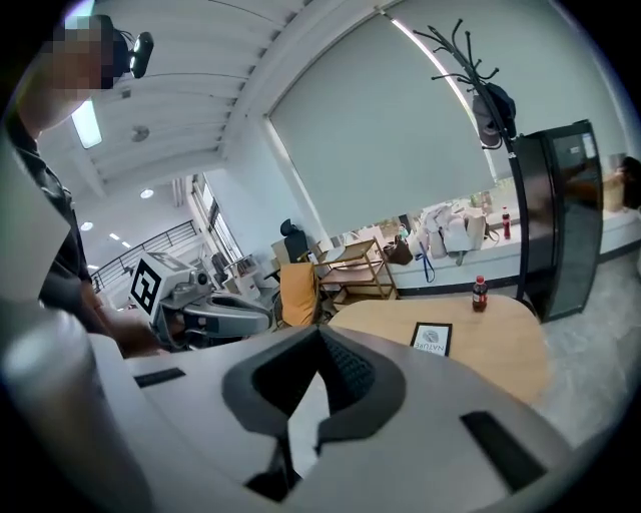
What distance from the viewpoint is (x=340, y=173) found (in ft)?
4.766

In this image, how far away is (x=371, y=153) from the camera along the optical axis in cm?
117.8

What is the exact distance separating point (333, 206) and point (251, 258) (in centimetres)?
172.4

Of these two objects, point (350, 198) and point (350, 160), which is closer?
point (350, 160)

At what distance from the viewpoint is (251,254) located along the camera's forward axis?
2.568 meters

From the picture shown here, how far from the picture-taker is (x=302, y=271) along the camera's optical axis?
43.98 inches

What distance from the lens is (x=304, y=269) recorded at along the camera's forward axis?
1110mm

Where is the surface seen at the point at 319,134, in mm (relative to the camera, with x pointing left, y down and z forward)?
(6, -1250, 1354)

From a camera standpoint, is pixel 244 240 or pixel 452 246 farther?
pixel 244 240

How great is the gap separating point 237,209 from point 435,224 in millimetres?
3039

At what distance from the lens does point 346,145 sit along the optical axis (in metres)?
1.268

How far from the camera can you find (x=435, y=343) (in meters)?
0.451

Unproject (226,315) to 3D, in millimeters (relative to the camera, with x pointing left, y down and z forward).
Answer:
(109, 71, 152)

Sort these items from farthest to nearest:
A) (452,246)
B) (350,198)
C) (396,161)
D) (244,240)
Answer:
(244,240)
(350,198)
(396,161)
(452,246)

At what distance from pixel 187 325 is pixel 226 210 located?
11.761 feet

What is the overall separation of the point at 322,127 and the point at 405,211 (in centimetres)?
119.0

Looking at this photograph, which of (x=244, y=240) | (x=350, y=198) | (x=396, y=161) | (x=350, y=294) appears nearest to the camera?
(x=396, y=161)

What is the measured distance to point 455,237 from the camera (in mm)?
874

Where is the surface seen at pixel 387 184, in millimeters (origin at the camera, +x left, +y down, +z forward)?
(-598, -619, 1232)

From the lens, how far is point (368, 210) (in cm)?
146.6

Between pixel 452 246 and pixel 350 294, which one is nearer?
pixel 452 246

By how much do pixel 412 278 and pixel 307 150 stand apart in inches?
68.13

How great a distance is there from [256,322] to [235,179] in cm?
283.4
